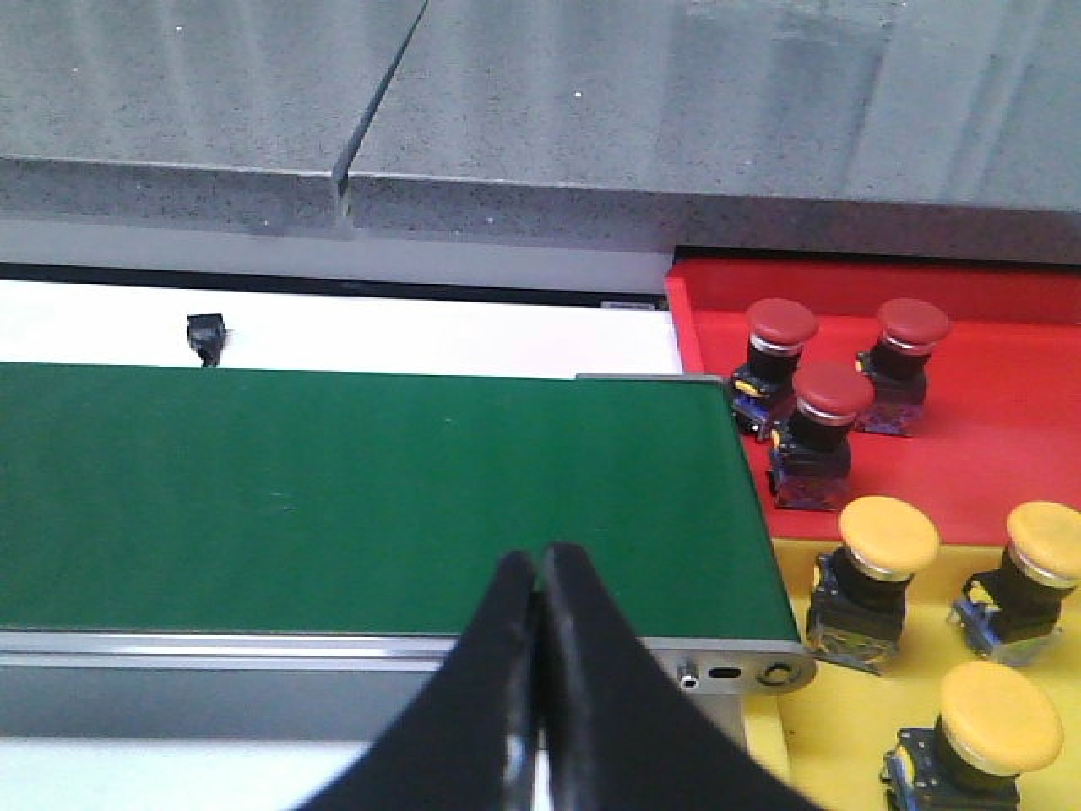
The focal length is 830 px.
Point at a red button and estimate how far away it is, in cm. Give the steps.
Location: (782, 321)
Edges: (749, 321), (816, 321)
Size in the image = 816 - 749 = 67 px
True size ≈ 3.6 cm
Depth = focal length * true size / size in the image = 830 * 3.6 / 67 = 44.6 cm
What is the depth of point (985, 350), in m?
0.564
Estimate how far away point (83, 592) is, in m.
0.306
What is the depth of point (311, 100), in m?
0.615
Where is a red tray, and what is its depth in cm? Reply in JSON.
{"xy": [997, 446], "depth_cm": 48.6}
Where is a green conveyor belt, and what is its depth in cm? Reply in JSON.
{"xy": [178, 499], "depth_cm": 34.2}
